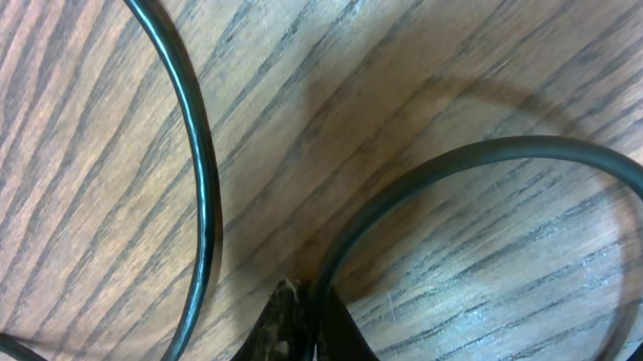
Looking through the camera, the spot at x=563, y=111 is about 2.8 inches away.
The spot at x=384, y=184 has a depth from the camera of 3.3 inches.
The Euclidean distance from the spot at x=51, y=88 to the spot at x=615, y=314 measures 6.2 inches.
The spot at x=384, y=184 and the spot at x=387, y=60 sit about 1.1 inches from each other.
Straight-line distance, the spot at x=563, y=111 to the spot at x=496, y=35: 0.8 inches.
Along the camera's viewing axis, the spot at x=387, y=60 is 2.9 inches out.
